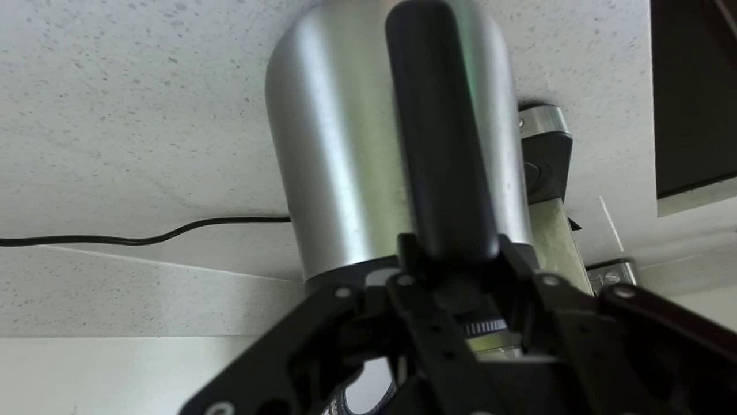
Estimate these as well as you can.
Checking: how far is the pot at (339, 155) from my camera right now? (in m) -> 0.198 metres
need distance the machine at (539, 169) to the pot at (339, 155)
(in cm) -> 26.7 centimetres
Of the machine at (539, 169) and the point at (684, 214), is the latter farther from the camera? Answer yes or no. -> Yes
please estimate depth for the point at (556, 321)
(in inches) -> 3.9 inches
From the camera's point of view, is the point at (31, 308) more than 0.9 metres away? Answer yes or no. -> No
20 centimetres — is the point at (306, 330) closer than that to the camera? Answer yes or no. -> Yes
